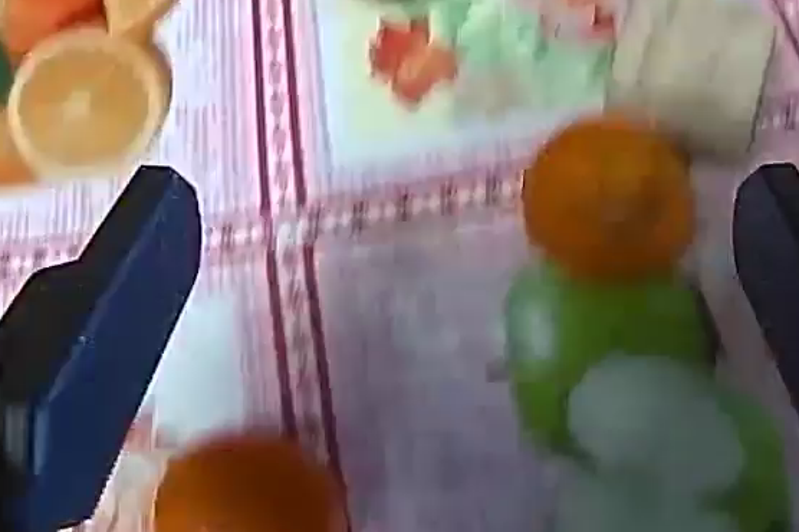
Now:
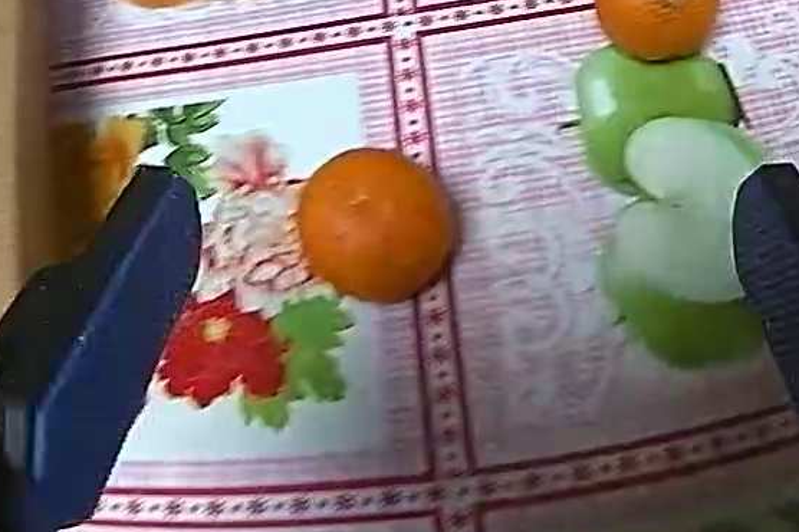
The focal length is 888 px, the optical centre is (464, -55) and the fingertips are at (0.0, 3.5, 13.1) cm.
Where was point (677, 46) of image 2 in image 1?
[633, 269]
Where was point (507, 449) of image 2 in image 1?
out of view
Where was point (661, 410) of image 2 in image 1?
out of view
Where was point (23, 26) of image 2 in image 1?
out of view
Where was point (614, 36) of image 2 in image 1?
[553, 253]
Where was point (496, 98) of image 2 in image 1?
[405, 332]
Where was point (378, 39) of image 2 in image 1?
[258, 246]
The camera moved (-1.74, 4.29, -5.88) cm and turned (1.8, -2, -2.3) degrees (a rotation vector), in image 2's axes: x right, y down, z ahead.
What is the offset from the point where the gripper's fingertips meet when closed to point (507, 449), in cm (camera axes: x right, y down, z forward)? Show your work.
Same point in image 1: out of view, so can't triangulate
Estimated depth ~ 15.9 cm
Right of the camera ~ 0.9 cm
Down from the camera ~ 10.2 cm
Offset = (right, down, depth) - fingertips = (0.9, 10.2, 15.9) - (0.0, 3.5, 13.1) = (0.9, 6.7, 2.8) cm
Between the fingers? no
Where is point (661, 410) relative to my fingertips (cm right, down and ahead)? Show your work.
Same point in image 1: out of view, so can't triangulate
Estimated depth ~ 16.0 cm
Right of the camera ~ 4.0 cm
Down from the camera ~ 9.5 cm
Offset = (right, down, depth) - fingertips = (4.0, 9.5, 16.0) - (0.0, 3.5, 13.1) = (4.0, 6.0, 2.9) cm
Between the fingers? no
